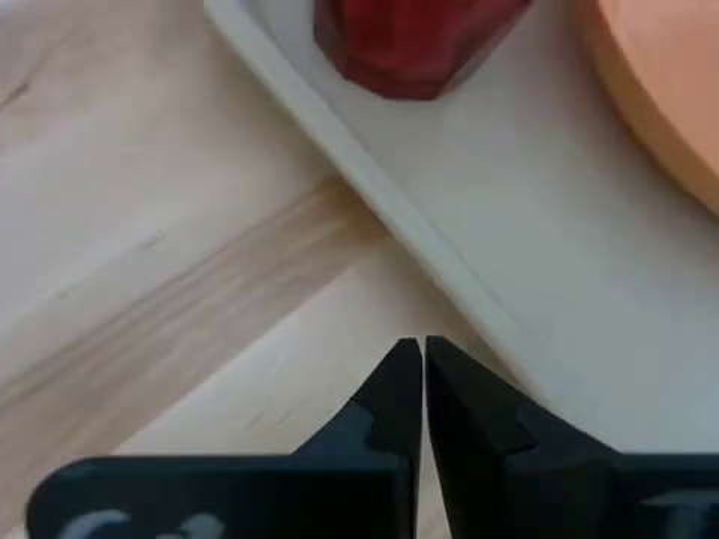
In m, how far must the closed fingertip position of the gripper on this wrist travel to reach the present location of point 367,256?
0.054

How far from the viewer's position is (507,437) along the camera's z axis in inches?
2.43

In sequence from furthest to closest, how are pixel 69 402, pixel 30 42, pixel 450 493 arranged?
pixel 30 42
pixel 69 402
pixel 450 493

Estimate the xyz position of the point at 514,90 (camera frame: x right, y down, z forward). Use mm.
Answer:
(59, -68, 184)

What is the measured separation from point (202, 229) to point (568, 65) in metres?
0.155

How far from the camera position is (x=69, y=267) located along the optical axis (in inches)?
5.48

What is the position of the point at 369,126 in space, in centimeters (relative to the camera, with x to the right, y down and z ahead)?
(0.3, -4.9, 16.7)

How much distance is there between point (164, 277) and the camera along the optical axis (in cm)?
14.3

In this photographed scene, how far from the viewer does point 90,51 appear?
0.514 ft

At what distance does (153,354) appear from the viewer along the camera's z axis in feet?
0.448

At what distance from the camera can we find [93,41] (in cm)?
15.8

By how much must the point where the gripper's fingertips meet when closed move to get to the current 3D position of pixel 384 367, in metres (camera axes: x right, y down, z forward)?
(-0.009, -0.003, -0.021)

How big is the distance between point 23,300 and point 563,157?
0.182 metres

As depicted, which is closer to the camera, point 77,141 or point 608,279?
point 77,141

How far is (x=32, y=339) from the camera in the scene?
132 millimetres

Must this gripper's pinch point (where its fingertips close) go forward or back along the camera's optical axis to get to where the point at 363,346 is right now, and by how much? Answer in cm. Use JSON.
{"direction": "forward", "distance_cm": 3.9}

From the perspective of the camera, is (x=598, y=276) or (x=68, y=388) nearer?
(x=68, y=388)

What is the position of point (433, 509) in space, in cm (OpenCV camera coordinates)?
(2.2, 7.0, 13.9)

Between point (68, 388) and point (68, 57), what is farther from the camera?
point (68, 57)

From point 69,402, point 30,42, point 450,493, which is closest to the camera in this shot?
point 450,493

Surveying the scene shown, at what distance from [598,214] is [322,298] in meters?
0.108

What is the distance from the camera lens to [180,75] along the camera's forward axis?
0.160 meters

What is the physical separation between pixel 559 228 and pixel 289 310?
0.100 metres

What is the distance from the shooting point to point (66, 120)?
150mm

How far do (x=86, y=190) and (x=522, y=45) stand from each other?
16.5cm

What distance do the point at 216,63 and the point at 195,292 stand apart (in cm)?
7.8

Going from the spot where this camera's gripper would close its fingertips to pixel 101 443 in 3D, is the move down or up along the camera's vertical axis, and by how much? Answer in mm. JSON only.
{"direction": "down", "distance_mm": 25}
